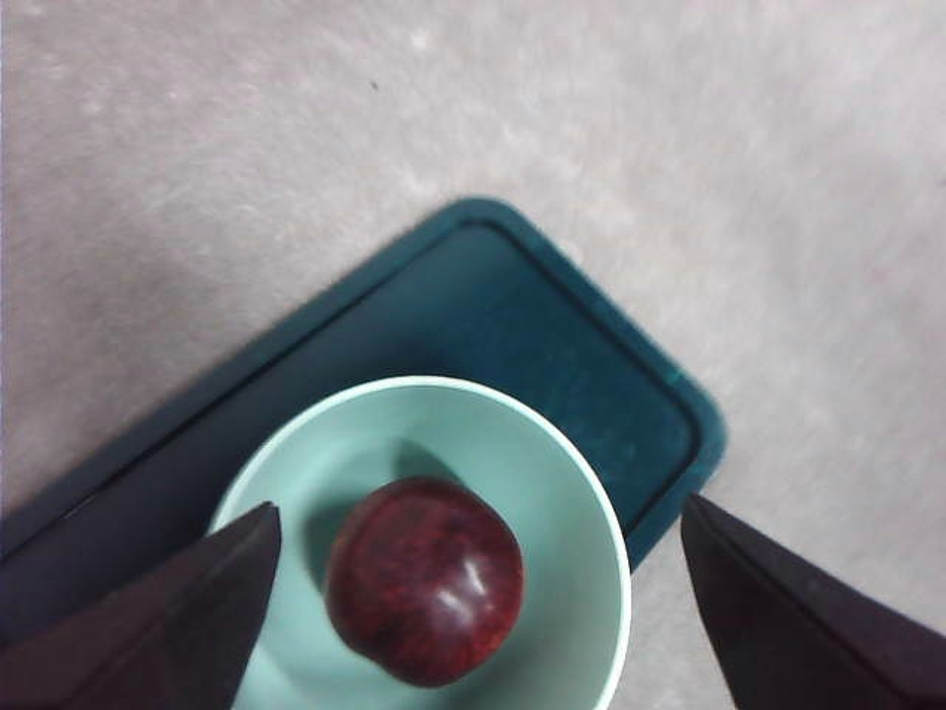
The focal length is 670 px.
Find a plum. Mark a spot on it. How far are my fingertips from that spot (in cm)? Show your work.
Where the fingertips would meet: pixel (489, 517), depth ≈ 12.3 cm
Plum: pixel (424, 579), depth ≈ 19.5 cm
Forward = object depth − fingertip depth = 19.5 − 12.3 = 7.2 cm
Right of the fingertips ≈ -1.8 cm
Down from the fingertips ≈ 3.5 cm
Total distance = √(forward² + right² + down²) = √(7.2² + (-1.8)² + 3.5²) = 8.2 cm
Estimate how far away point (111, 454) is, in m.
0.236
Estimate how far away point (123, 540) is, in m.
0.229
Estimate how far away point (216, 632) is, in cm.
9.9
